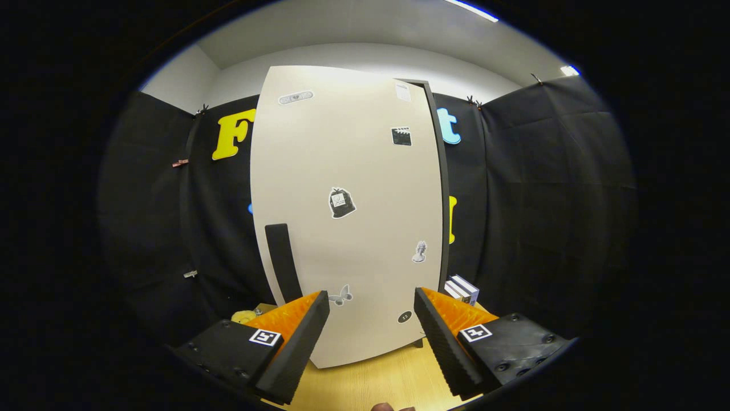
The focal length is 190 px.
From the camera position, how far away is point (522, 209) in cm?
69.7

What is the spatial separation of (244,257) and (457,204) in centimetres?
108.7

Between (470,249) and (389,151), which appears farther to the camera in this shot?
(470,249)

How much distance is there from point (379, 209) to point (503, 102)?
1068 millimetres

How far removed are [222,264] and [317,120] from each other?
898 millimetres

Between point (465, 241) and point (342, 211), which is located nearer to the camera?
point (342, 211)

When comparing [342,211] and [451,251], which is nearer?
[342,211]

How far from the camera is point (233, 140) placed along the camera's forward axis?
67.9cm

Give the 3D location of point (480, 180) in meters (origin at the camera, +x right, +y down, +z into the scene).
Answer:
(0.600, -0.203, 0.867)

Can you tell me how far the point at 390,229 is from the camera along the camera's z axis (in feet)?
0.923

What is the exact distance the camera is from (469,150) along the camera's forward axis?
2.791ft

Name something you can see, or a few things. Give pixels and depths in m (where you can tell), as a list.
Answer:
- dark handle [283,262]
- black cloth wall [548,188]
- wooden floor [377,382]
- closed shoe cabinet door [347,217]: 0.253 m

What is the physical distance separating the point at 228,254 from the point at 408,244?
0.850m

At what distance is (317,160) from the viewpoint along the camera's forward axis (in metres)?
0.229

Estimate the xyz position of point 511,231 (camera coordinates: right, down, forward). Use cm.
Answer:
(74.2, 11.1, 76.6)

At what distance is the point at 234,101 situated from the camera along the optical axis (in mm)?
647

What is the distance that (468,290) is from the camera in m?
0.455

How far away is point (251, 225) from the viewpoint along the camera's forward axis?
2.385ft
